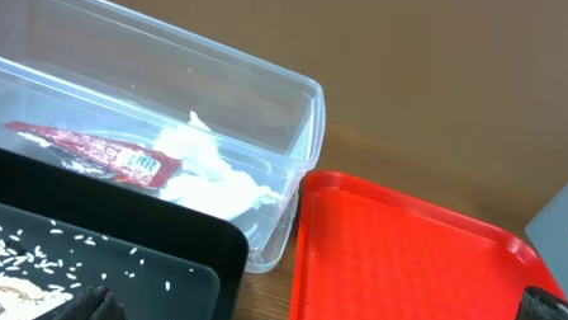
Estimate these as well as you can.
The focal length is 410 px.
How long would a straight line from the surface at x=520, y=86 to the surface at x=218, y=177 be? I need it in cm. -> 50.1cm
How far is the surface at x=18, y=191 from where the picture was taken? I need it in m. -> 0.301m
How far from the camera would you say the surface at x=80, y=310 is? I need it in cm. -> 8.4cm
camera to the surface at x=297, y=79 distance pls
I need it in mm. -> 426mm
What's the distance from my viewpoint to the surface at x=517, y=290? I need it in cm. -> 41.8cm
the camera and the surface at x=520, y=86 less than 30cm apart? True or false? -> false
